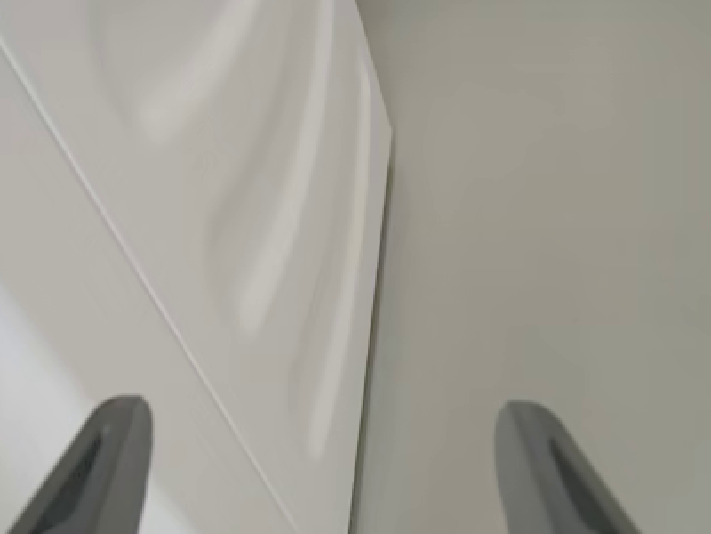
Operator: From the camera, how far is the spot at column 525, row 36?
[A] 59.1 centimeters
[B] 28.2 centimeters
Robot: A
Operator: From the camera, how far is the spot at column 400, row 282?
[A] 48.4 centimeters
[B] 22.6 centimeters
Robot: A
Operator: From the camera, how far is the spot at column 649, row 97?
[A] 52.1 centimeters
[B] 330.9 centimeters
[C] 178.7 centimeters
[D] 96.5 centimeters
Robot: A
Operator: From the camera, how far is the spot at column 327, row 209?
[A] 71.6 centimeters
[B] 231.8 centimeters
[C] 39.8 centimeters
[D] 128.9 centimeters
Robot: C
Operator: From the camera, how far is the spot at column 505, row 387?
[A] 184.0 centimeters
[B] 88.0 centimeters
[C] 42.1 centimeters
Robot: C
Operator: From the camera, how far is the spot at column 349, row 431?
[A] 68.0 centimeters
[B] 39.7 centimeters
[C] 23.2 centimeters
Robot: B
